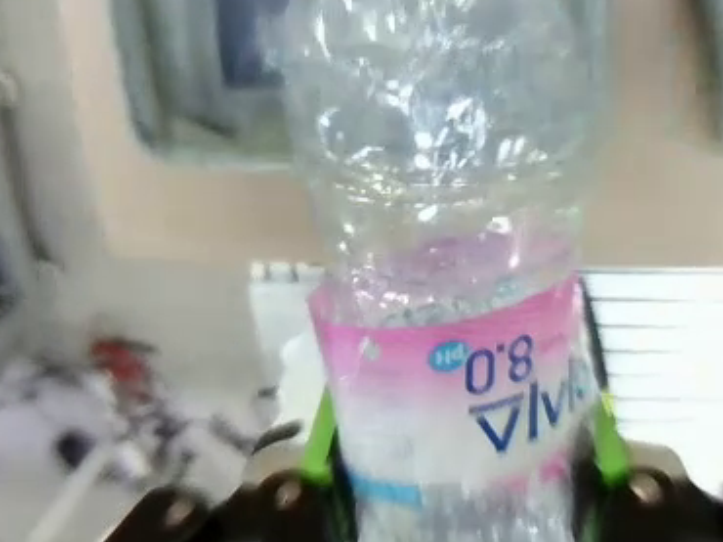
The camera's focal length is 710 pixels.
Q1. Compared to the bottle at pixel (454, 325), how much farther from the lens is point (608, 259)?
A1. 36.9 centimetres

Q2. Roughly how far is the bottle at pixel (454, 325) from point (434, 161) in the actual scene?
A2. 2.5 centimetres

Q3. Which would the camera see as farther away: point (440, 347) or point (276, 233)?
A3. Point (276, 233)

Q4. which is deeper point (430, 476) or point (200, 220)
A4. Point (200, 220)

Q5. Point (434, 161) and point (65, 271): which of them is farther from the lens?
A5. Point (65, 271)

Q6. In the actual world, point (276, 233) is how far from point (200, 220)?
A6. 6.4 centimetres

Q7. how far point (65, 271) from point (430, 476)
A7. 189.9 centimetres

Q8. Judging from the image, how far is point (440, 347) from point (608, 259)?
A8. 40.2 centimetres

